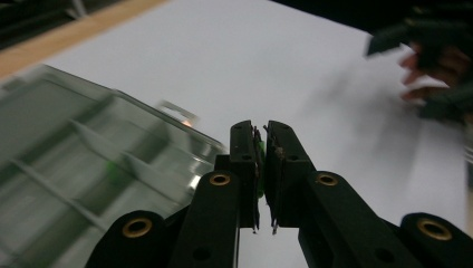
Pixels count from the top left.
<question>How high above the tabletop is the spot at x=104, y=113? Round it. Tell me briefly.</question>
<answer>The spot at x=104, y=113 is 2 centimetres above the tabletop.</answer>
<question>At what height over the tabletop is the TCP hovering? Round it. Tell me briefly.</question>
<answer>The fingertips are 11 centimetres off the tabletop.</answer>
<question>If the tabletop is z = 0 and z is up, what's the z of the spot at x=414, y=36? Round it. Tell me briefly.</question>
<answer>Relative to the tabletop, the height of the spot at x=414, y=36 is 10 centimetres.</answer>
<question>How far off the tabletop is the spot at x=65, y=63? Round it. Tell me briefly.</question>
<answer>The spot at x=65, y=63 is 0 centimetres above the tabletop.</answer>
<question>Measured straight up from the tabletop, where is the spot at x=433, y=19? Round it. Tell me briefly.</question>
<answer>Measured up from the tabletop, the spot at x=433, y=19 is at 11 centimetres.</answer>
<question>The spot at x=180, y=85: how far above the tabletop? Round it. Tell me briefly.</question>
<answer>Relative to the tabletop, the height of the spot at x=180, y=85 is 0 centimetres.</answer>
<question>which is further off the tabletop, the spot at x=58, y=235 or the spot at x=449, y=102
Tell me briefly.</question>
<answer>The one that's higher is the spot at x=449, y=102.</answer>
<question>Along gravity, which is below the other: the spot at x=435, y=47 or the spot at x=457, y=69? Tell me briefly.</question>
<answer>Of the spot at x=435, y=47 and the spot at x=457, y=69, the spot at x=457, y=69 is lower.</answer>
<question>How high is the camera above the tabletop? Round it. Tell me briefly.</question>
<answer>The lens's height over the tabletop is 21 centimetres.</answer>
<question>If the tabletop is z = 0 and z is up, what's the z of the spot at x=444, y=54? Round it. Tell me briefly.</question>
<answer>Measured up from the tabletop, the spot at x=444, y=54 is at 8 centimetres.</answer>
